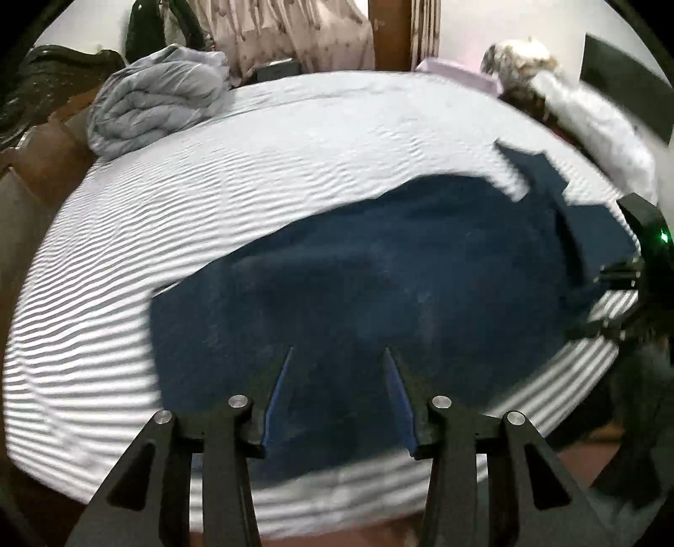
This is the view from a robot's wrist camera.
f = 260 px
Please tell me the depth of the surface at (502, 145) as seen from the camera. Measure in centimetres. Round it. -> Somewhere near 48 cm.
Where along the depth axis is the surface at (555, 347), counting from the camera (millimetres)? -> I'd say 208 mm.
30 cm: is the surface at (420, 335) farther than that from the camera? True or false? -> false
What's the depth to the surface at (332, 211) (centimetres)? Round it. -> Maybe 31 cm.
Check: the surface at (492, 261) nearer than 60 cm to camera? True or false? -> true
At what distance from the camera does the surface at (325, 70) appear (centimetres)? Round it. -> The surface at (325, 70) sits about 257 cm away.
